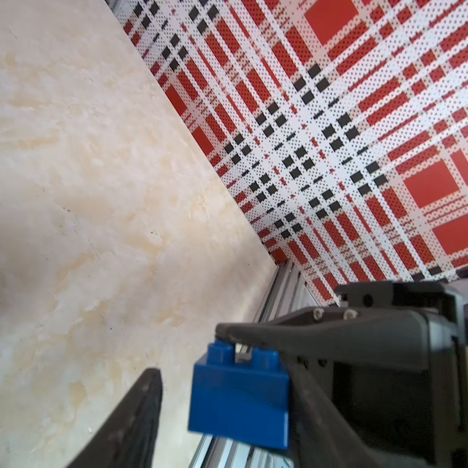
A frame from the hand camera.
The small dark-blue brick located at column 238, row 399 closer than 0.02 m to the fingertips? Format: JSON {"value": true}
